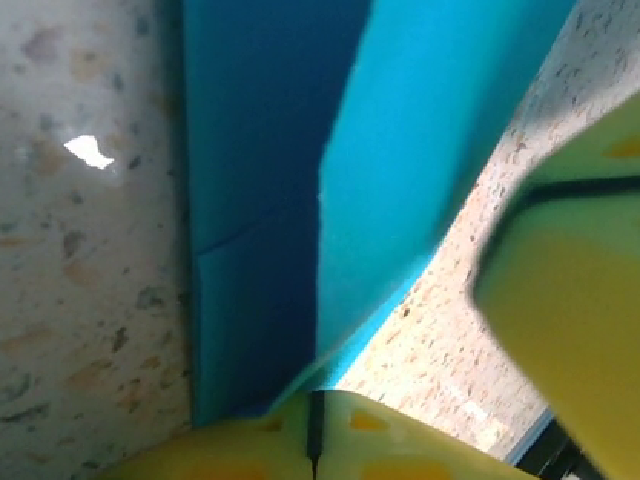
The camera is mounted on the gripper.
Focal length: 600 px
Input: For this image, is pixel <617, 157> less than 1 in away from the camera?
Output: no
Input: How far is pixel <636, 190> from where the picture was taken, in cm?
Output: The depth of pixel <636, 190> is 5.8 cm.
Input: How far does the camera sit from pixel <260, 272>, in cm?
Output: The z-distance from the camera to pixel <260, 272> is 6.5 cm.
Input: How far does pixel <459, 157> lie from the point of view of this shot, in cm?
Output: Looking through the camera, pixel <459, 157> is about 8.2 cm away.
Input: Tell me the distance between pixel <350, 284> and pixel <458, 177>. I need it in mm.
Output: The straight-line distance between pixel <350, 284> and pixel <458, 177> is 23 mm.
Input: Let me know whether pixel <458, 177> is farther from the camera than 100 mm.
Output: no
